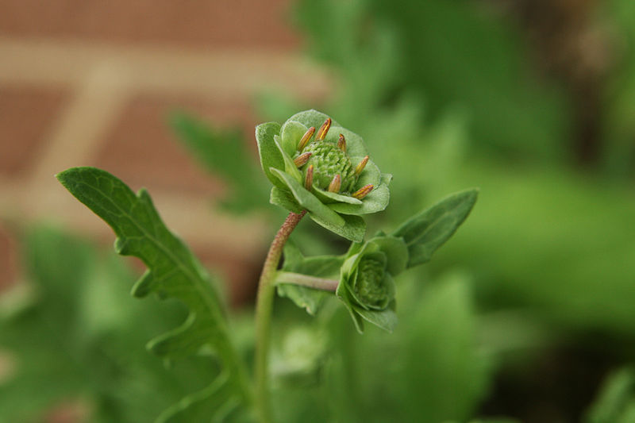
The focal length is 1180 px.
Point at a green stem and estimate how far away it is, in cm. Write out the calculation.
Pixel: (267, 317)
Edges: (260, 421), (289, 213)
Size in pixels = sqrt((289 - 260)^2 + (421 - 213)^2) = 210 px
Real size: about 3.1 cm
Distance from the camera = focal length * real size / size in pixels = 1180 * 3.1 / 210 = 17.4 cm
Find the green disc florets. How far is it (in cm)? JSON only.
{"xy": [329, 166], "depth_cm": 15.6}
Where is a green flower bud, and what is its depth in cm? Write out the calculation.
Pixel: (322, 172)
Edges: (260, 124), (375, 212)
Size in pixels = sqrt((375 - 260)^2 + (212 - 124)^2) = 145 px
Real size: about 1.9 cm
Distance from the camera = focal length * real size / size in pixels = 1180 * 1.9 / 145 = 15.5 cm
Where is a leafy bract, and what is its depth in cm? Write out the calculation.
Pixel: (166, 284)
Edges: (92, 167), (235, 405)
Size in pixels = sqrt((235 - 92)^2 + (405 - 167)^2) = 278 px
Real size: about 4.2 cm
Distance from the camera = focal length * real size / size in pixels = 1180 * 4.2 / 278 = 17.8 cm
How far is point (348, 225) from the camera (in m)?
0.156
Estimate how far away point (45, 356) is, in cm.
27.0
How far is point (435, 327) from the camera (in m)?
0.221
